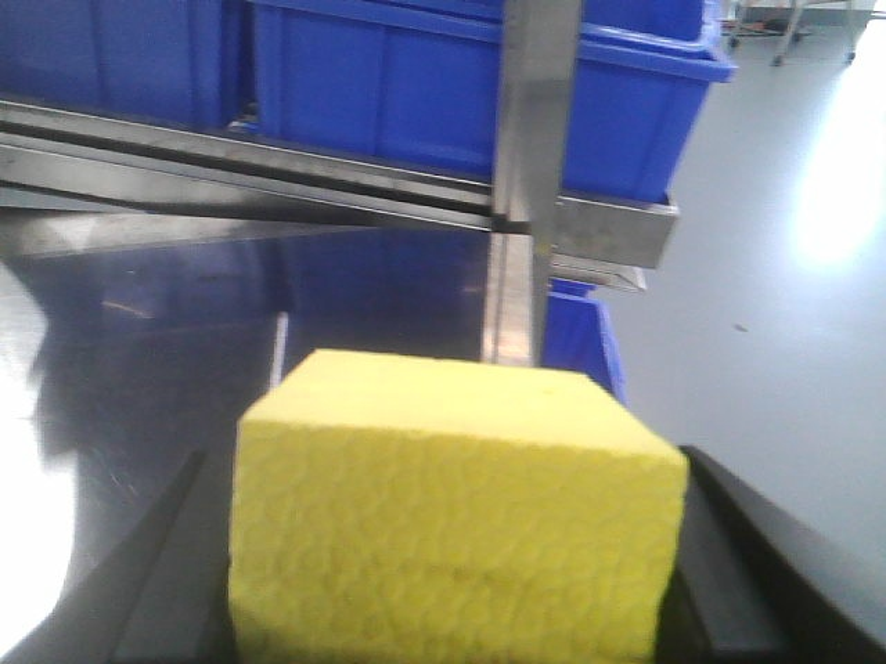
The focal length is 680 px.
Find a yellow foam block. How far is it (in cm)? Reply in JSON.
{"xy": [453, 512], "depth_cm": 8.1}
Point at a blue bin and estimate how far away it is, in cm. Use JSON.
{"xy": [146, 58], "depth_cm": 71.2}
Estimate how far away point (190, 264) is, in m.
0.605
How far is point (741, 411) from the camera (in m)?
1.507
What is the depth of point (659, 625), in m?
0.085
